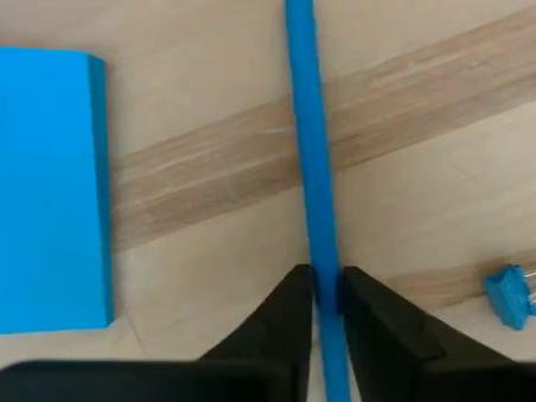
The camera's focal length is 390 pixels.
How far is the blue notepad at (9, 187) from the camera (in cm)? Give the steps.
Physical size ≈ 7.5 cm
Edge pixels: (9, 48), (9, 333)
Apparent size = 333 - 48 = 285 px
Depth = focal length × physical size / apparent size = 390 × 7.5 / 285 = 10.3 cm
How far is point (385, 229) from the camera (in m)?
0.103
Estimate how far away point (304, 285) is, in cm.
9.1
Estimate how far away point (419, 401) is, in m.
0.057
